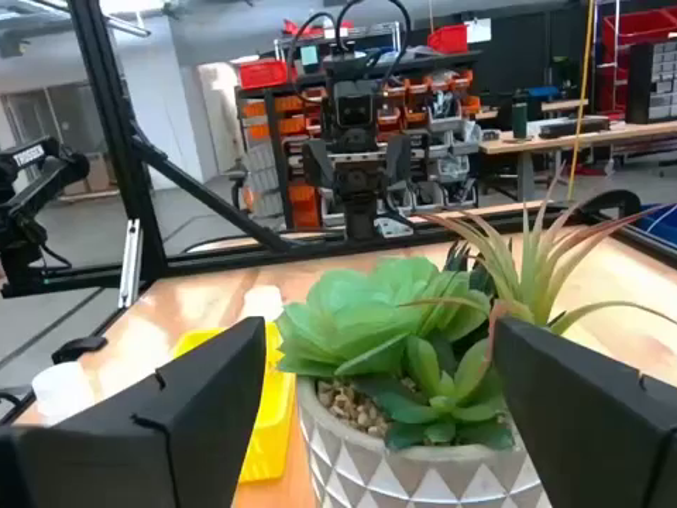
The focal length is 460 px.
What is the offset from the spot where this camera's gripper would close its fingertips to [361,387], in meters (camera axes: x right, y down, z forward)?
(0.001, 0.037, 0.084)

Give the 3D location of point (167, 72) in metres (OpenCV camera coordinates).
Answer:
(-1.685, -1.781, 4.456)

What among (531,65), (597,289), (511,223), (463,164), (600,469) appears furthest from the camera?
(531,65)

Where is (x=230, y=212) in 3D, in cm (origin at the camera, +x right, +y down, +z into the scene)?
(-17.6, -6.8, 74.3)

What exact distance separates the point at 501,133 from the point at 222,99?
3.027 m

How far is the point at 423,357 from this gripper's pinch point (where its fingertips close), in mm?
81

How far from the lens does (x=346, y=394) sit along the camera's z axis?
0.662 feet

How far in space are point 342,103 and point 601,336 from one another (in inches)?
15.05

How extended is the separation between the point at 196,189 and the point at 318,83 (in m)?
1.707

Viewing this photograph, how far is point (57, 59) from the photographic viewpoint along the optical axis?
4.270m

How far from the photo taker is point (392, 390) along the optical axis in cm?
18.9

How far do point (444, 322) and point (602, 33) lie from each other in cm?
441.1

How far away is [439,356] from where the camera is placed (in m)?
0.191

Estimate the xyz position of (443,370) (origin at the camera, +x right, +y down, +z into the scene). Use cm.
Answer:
(4.3, 4.7, 18.6)

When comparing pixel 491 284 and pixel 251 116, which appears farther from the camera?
pixel 251 116

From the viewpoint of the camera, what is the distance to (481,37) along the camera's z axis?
3769mm

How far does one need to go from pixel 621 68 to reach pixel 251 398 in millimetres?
4384

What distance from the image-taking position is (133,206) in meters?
0.728

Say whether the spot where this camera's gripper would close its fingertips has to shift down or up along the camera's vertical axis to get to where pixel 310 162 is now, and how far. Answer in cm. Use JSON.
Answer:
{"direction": "up", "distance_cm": 13.0}

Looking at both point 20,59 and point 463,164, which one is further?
point 20,59

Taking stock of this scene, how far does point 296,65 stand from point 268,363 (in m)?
2.161

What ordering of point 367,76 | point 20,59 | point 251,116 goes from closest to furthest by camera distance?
point 367,76
point 251,116
point 20,59

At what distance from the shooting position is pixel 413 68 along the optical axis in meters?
2.170

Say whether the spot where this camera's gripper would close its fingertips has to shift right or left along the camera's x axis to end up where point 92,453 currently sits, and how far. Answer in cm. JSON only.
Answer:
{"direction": "left", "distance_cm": 3.3}

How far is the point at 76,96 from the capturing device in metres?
4.367

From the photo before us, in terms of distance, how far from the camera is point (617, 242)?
0.654 meters

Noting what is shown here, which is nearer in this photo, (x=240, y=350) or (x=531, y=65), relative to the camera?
(x=240, y=350)
